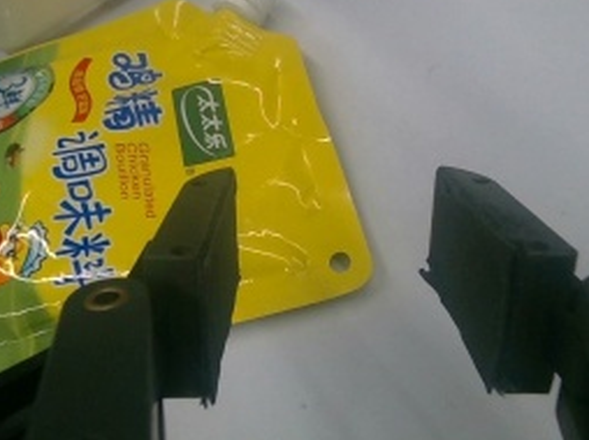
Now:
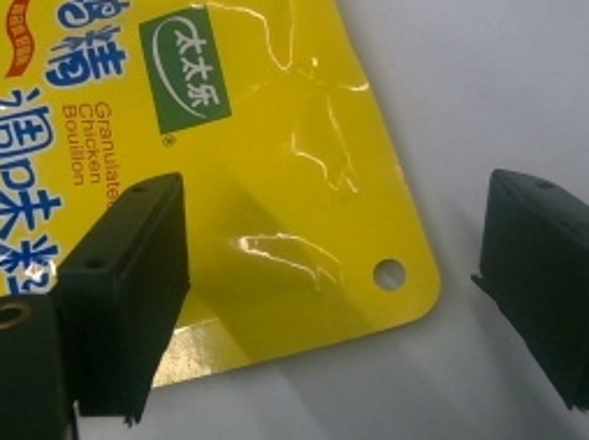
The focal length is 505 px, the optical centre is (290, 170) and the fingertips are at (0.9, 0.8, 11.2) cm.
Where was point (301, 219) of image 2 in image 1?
[281, 225]
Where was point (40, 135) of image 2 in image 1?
[98, 164]
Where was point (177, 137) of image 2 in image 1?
[196, 169]
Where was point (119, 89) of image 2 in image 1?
[156, 134]
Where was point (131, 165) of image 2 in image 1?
[162, 187]
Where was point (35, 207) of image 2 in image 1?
[92, 213]
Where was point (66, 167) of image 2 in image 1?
[115, 187]
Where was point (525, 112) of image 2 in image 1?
[433, 160]
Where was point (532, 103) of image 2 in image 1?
[438, 154]
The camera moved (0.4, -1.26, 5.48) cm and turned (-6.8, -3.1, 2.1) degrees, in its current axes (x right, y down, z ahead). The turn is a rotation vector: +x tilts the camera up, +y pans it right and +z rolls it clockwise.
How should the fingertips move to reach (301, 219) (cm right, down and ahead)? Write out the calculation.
Match in image 1: (281, 225)
Lens distortion: small
Corrected for the turn = (281, 225) rotated by (6.8, 3.1, -2.1) degrees = (309, 165)
Shift in y = 165 - 219 = -54 px
Pixels from centre = 165 - 170 = -5 px
Depth = (focal length · move down - pixels from centre · move ahead) / shift = (505 · (-1.26) - (-5) · 5.48) / (-54) = (-636.3 - (-27.4)) / (-54) = -608.9 / (-54) = 11.3 cm
Right of the camera = (x - centre x) · depth / focal length = (301 - 290) · 11.3 / 505 = 0.2 cm
Down from the camera = (y - centre y) · depth / focal length = (219 - 170) · 11.3 / 505 = 1.1 cm
Offset = (right, down, depth) - fingertips = (0.2, 1.1, 11.3) - (0.9, 0.8, 11.2) = (-0.7, 0.3, 0.1) cm
Would closing now pinch that exact spot? yes
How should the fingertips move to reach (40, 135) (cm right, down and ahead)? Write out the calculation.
Match in image 1: (98, 164)
Lens distortion: small
Corrected for the turn = (98, 164) rotated by (6.8, 3.1, -2.1) degrees = (126, 111)
Shift in x = 126 - 40 = 86 px
Pixels from centre = 126 - 290 = -164 px
Depth = (focal length · move right - pixels from centre · move ahead) / shift = (505 · 0.4 - (-164) · 5.48) / 86 = (202 - (-898.72)) / 86 = 1100.72 / 86 = 12.8 cm
Right of the camera = (x - centre x) · depth / focal length = (40 - 290) · 12.8 / 505 = -6.3 cm
Down from the camera = (y - centre y) · depth / focal length = (135 - 170) · 12.8 / 505 = -0.9 cm
Offset = (right, down, depth) - fingertips = (-6.3, -0.9, 12.8) - (0.9, 0.8, 11.2) = (-7.2, -1.7, 1.6) cm
Would closing now pinch that exact spot? no
